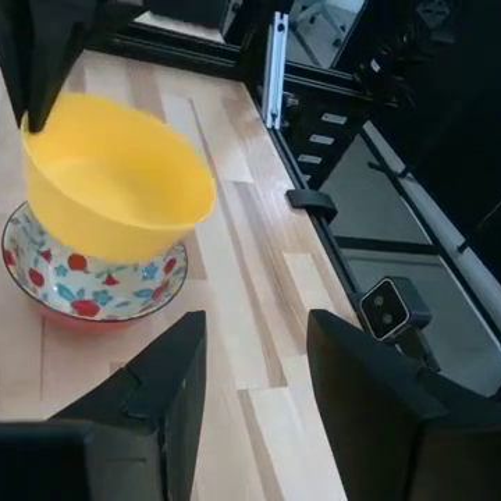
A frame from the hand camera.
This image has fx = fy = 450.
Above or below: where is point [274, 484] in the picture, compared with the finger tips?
In the picture, point [274, 484] is below the finger tips.

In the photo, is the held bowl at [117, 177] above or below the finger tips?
In the photo, the held bowl at [117, 177] is above the finger tips.

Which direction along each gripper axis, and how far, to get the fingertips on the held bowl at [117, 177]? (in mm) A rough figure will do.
79 millimeters left, 2 millimeters up and 201 millimeters forward, relative to the hand.

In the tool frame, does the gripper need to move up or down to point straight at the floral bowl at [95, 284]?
In the gripper frame, pointing straight at the floral bowl at [95, 284] requires the gripper to move down.

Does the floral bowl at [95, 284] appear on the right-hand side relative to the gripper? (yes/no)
no

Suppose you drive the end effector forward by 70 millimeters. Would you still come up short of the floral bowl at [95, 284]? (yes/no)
yes

